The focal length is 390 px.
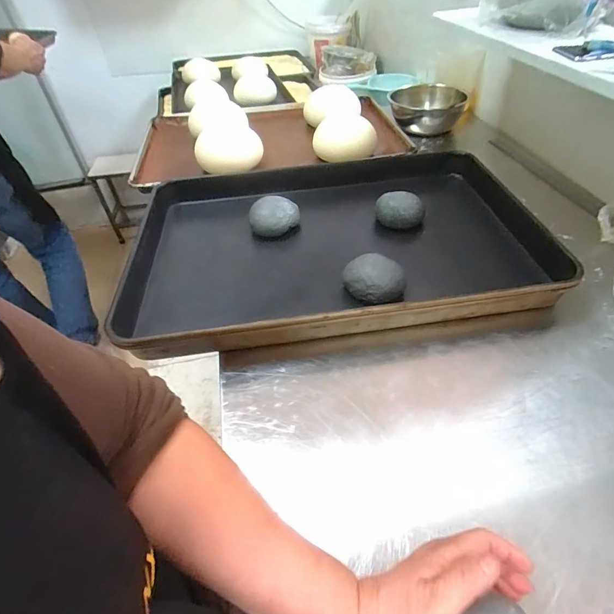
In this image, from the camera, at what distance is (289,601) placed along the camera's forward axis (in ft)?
0.833

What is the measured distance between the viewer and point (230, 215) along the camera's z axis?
0.742 metres

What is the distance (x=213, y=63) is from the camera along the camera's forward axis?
5.196 ft

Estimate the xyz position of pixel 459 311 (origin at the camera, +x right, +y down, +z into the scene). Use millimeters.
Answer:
(195, 5, 492)

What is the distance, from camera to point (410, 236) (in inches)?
25.53

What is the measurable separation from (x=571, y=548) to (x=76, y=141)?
8.008ft

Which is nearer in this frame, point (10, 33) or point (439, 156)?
point (439, 156)

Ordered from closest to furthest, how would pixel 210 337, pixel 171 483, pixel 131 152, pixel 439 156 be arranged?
1. pixel 171 483
2. pixel 210 337
3. pixel 439 156
4. pixel 131 152

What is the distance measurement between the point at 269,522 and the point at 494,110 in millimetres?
1063

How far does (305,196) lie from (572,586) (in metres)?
0.671

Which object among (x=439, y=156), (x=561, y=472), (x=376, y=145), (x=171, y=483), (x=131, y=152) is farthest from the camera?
(x=131, y=152)

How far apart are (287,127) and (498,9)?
551 millimetres

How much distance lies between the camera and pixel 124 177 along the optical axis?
2.097 m

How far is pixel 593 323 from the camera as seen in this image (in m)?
0.489

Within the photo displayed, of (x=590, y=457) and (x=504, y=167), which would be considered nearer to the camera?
(x=590, y=457)

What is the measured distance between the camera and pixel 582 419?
405 millimetres

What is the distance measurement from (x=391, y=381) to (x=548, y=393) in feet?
0.564

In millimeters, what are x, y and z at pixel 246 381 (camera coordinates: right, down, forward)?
(-70, 87, 475)

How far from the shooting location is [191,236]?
0.722 m

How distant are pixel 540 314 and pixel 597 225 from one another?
0.230 meters

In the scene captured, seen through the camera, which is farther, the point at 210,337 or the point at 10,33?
the point at 10,33

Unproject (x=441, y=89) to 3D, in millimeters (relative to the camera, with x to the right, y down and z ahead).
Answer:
(347, -561, 981)

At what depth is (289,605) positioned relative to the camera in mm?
253
